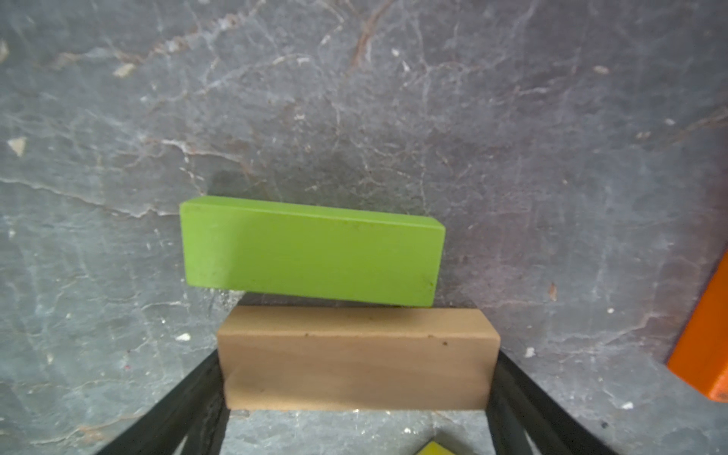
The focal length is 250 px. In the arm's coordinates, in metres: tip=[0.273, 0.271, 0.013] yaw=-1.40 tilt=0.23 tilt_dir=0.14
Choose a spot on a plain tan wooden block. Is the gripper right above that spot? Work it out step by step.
Plain tan wooden block: at (356, 358)
Spot straight below the gripper: (359, 365)
Error right in the image ≈ -0.001 m
Error up in the image ≈ 0.010 m
Image right, in the arm's axes = (cos(yaw), sin(yaw)) = (cos(-1.40), sin(-1.40)) = (0.170, -0.985)
Image up, in the arm's axes = (-sin(yaw), cos(yaw)) = (0.985, 0.170)
Move = error right × image right + error up × image up = -0.001 × (0.170, -0.985) + 0.010 × (0.985, 0.170) = (0.010, 0.003) m
New position = tip + move = (0.273, 0.271) + (0.010, 0.003) = (0.283, 0.274) m
Distance to move = √(0.010² + 0.003²) = 0.010 m
Lined up (within 0.02 m)? 0.010 < 0.02, so yes
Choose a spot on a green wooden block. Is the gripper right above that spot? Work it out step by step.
Green wooden block: at (311, 252)
Spot straight below the gripper: (359, 365)
Error right in the image ≈ -0.016 m
Error up in the image ≈ 0.045 m
Image right, in the arm's axes = (cos(yaw), sin(yaw)) = (cos(-1.40), sin(-1.40)) = (0.170, -0.985)
Image up, in the arm's axes = (-sin(yaw), cos(yaw)) = (0.985, 0.170)
Move = error right × image right + error up × image up = -0.016 × (0.170, -0.985) + 0.045 × (0.985, 0.170) = (0.042, 0.023) m
New position = tip + move = (0.273, 0.271) + (0.042, 0.023) = (0.315, 0.294) m
Distance to move = √(0.042² + 0.023²) = 0.048 m
Lined up (within 0.02 m)? 0.048 ≥ 0.02, so no
